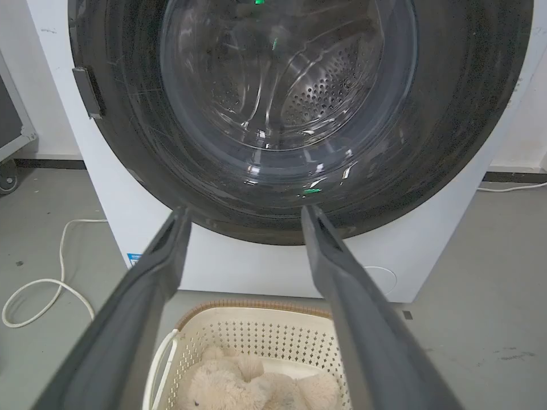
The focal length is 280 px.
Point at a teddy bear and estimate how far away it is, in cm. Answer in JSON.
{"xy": [219, 390], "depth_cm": 36.8}
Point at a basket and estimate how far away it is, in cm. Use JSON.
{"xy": [280, 332], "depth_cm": 47.3}
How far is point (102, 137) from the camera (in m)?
0.401
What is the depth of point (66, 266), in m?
0.714
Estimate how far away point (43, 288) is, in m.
0.661
